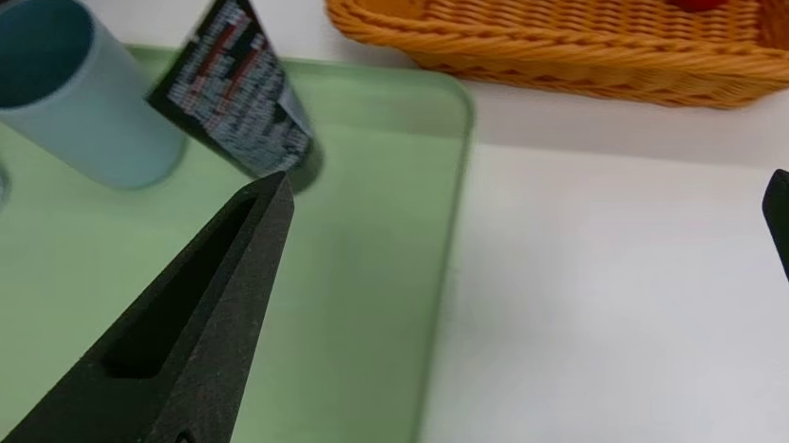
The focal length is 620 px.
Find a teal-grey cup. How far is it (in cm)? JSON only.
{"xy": [74, 95], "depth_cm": 29.7}
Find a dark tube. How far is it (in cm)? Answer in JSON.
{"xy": [240, 95], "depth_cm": 30.7}
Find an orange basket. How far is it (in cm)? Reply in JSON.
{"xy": [582, 52], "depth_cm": 31.2}
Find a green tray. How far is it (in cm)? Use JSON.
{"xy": [99, 300], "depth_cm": 36.3}
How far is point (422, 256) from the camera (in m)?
0.364
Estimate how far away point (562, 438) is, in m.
0.322
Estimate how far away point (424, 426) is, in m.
0.327
